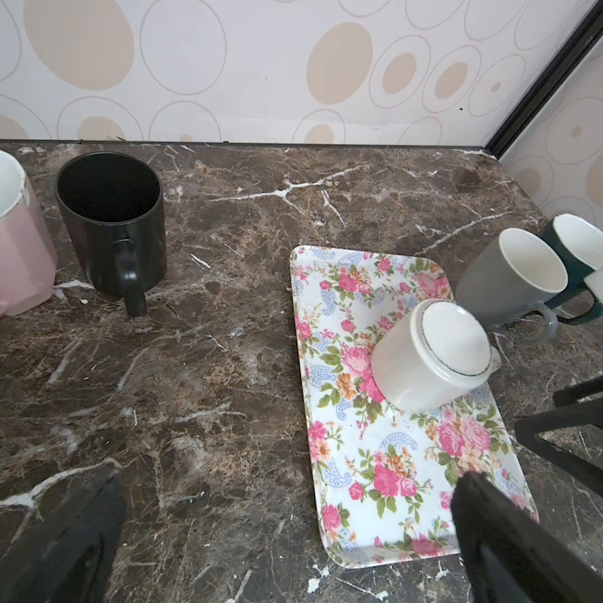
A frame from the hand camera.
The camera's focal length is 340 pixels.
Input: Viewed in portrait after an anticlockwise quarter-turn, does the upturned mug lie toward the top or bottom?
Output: top
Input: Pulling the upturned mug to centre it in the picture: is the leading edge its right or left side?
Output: left
